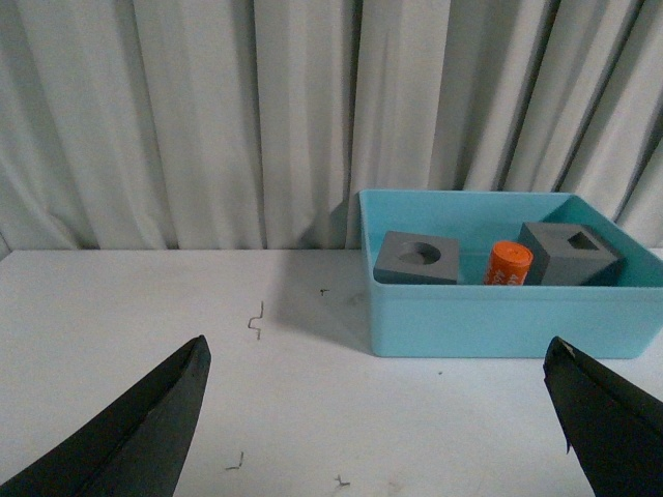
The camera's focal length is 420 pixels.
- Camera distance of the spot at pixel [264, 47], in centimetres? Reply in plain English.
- Estimated at 46.7 centimeters.
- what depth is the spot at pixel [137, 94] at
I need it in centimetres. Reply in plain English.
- Maybe 50.8 centimeters.
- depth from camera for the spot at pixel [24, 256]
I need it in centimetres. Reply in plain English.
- 61.4 centimeters or so.
